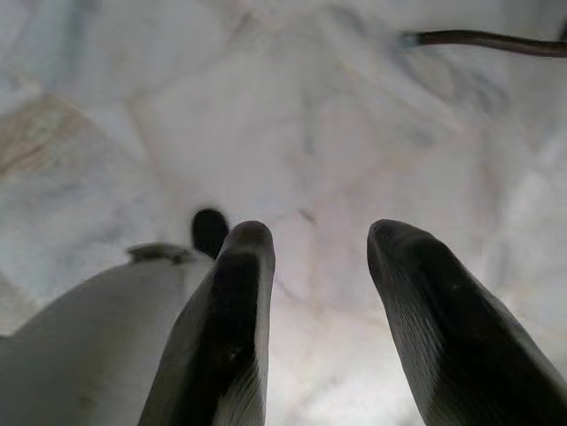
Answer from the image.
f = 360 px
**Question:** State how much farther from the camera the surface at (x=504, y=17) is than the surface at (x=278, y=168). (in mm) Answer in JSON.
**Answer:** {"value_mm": 117}

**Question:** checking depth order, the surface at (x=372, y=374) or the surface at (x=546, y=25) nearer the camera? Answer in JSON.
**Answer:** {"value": "surface at (x=372, y=374)"}

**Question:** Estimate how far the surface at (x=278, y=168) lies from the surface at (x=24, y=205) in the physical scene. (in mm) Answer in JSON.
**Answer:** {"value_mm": 479}

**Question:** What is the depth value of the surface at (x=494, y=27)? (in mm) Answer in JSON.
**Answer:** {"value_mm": 772}

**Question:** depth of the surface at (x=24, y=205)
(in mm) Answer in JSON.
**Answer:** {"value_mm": 664}

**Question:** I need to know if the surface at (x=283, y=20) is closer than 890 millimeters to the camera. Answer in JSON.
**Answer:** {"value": true}

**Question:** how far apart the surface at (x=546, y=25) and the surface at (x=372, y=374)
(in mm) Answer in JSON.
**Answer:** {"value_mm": 858}

